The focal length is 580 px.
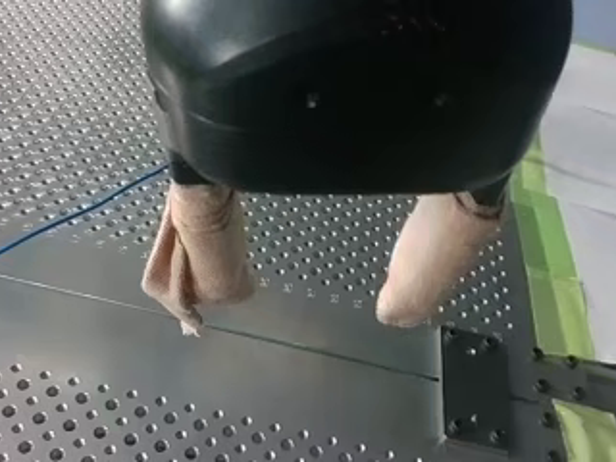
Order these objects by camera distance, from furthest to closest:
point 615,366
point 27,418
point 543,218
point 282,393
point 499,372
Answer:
1. point 543,218
2. point 615,366
3. point 499,372
4. point 282,393
5. point 27,418

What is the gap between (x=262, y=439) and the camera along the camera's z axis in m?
0.392

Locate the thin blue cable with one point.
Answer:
(20, 239)

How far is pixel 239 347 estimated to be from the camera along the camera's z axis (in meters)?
0.434

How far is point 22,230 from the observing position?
0.471m

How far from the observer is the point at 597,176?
27.48 inches

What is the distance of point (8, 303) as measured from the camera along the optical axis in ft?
1.384

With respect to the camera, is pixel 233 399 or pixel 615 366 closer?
pixel 233 399

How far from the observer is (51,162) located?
0.534m

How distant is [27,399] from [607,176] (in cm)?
65.0

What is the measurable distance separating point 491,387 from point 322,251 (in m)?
0.178

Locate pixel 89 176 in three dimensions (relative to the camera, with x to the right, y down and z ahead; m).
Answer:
(-0.199, -0.050, 0.531)

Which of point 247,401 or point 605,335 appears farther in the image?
point 605,335

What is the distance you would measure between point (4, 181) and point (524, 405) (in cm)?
46.7

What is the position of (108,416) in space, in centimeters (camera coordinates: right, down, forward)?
(-13.1, 12.2, 37.8)

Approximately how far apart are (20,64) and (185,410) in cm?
44.7

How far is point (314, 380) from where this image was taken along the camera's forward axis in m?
0.427

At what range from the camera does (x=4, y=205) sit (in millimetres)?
487
